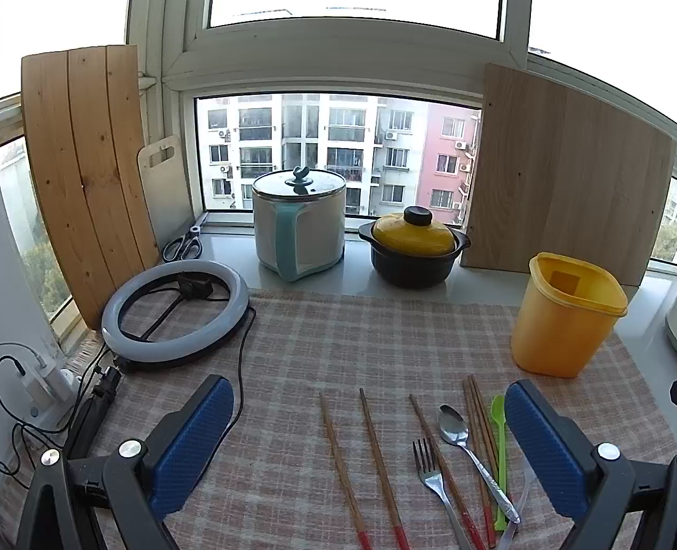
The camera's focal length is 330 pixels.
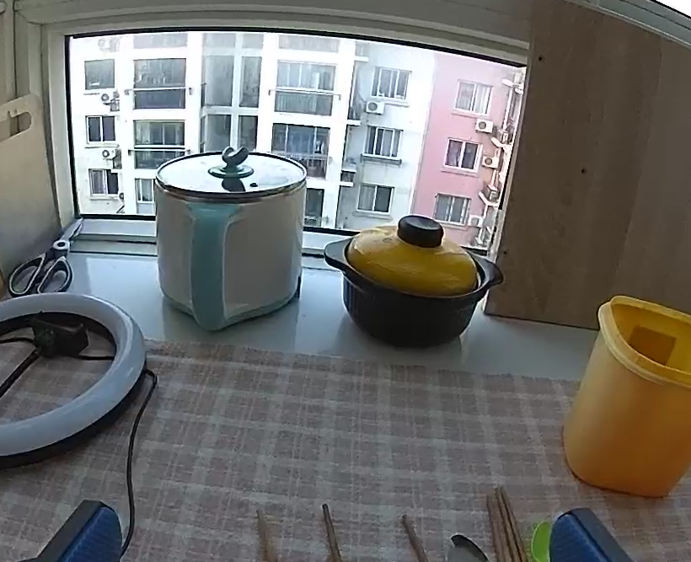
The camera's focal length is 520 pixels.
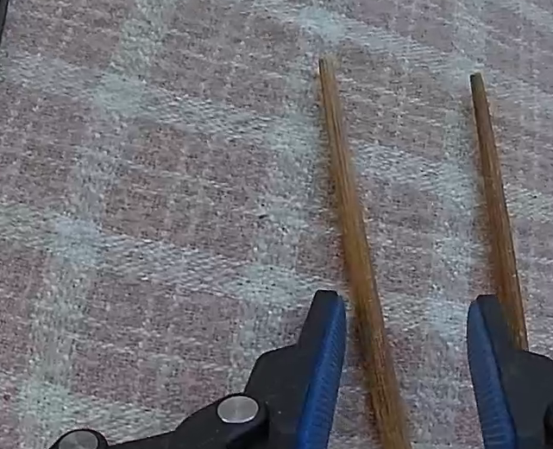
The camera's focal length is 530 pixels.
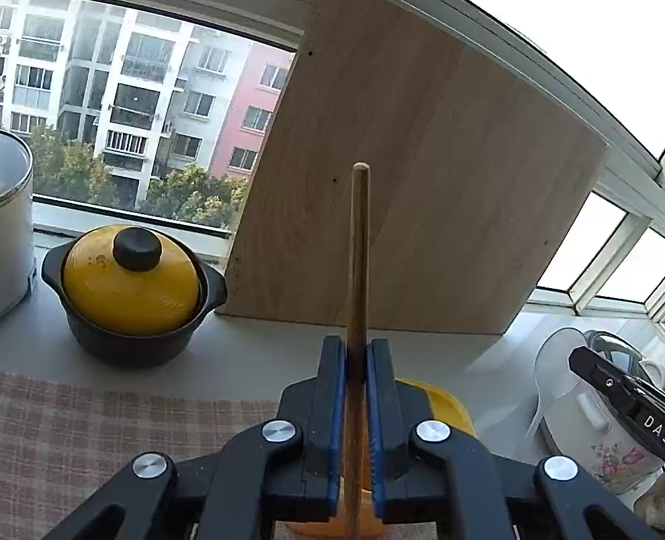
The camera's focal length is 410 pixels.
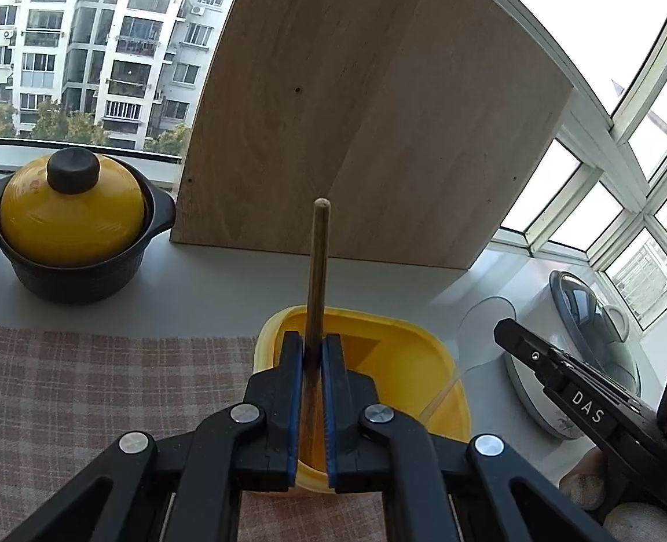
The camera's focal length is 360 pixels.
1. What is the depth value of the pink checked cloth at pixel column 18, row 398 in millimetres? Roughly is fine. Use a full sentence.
The distance from the camera to the pink checked cloth at pixel column 18, row 398 is 190 mm.
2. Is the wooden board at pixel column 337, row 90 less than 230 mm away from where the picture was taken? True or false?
False
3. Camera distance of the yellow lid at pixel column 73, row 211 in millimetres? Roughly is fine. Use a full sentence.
The distance from the camera to the yellow lid at pixel column 73, row 211 is 228 mm.
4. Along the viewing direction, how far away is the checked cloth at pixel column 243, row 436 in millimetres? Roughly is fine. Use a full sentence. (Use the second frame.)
The estimated depth of the checked cloth at pixel column 243, row 436 from the camera is 412 mm.
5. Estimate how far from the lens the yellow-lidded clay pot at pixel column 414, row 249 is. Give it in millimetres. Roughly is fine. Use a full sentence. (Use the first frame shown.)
Relative to the camera, the yellow-lidded clay pot at pixel column 414, row 249 sits at a depth of 518 mm.
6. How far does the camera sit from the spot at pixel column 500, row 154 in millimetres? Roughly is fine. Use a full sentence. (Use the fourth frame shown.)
The spot at pixel column 500, row 154 sits 505 mm from the camera.
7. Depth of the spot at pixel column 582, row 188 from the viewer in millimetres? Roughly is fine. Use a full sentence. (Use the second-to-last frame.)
The spot at pixel column 582, row 188 is at a depth of 603 mm.
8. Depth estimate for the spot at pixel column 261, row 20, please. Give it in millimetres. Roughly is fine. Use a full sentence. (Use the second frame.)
The spot at pixel column 261, row 20 has a depth from the camera of 574 mm.
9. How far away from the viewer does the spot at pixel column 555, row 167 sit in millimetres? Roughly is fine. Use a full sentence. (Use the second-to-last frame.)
The spot at pixel column 555, row 167 lies at roughly 553 mm from the camera.
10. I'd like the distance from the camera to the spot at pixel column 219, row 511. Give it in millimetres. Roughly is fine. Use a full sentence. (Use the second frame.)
The camera sees the spot at pixel column 219, row 511 at a depth of 342 mm.
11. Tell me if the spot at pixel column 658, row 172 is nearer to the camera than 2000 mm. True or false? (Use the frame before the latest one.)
True
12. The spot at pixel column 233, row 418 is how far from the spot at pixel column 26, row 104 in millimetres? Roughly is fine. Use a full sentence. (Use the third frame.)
Between the spot at pixel column 26, row 104 and the spot at pixel column 233, row 418, the distance is 97 mm.
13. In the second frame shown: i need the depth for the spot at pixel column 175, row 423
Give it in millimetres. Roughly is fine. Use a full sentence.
The range from the camera to the spot at pixel column 175, row 423 is 415 mm.
